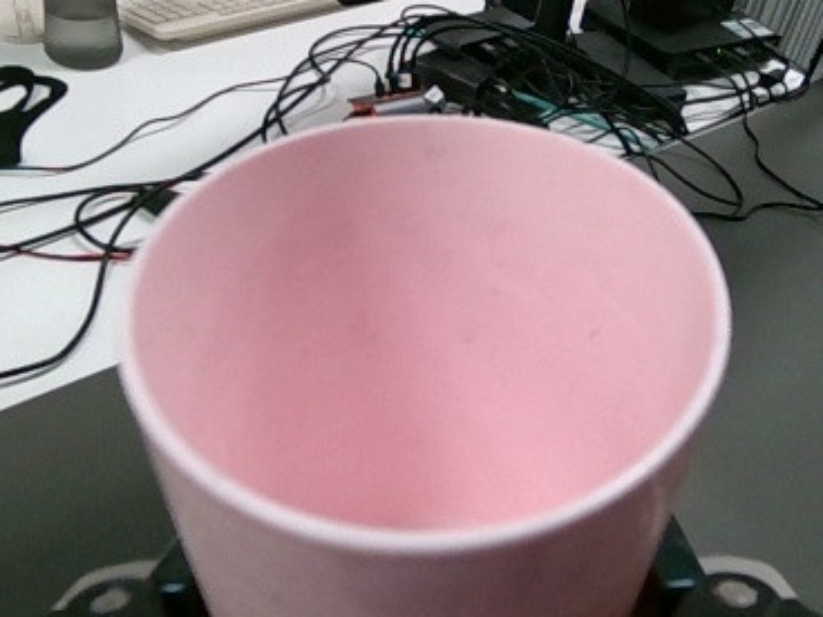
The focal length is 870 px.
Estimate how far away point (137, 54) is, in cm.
98.8
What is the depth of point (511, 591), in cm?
8.0
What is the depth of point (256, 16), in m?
1.094
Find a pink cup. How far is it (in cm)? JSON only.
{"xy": [428, 410], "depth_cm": 15.4}
